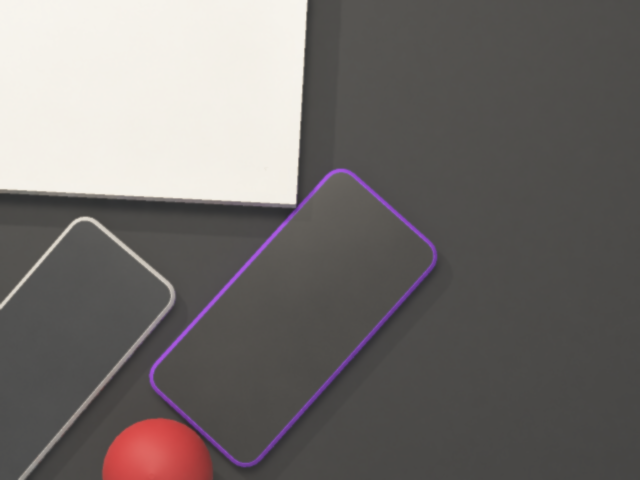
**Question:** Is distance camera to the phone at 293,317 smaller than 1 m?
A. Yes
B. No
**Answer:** A

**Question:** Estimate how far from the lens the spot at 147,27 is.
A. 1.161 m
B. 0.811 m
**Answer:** B

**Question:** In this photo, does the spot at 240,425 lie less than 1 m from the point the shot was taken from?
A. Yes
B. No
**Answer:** A

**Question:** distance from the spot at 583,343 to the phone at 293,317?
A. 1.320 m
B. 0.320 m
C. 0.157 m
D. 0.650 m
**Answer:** C

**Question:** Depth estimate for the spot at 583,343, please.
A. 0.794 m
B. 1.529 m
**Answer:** A

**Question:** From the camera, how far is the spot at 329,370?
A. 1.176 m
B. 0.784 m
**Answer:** B

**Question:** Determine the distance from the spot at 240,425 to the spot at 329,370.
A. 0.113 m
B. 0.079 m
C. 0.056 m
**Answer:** C

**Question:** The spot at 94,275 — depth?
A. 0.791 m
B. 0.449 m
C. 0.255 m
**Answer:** A

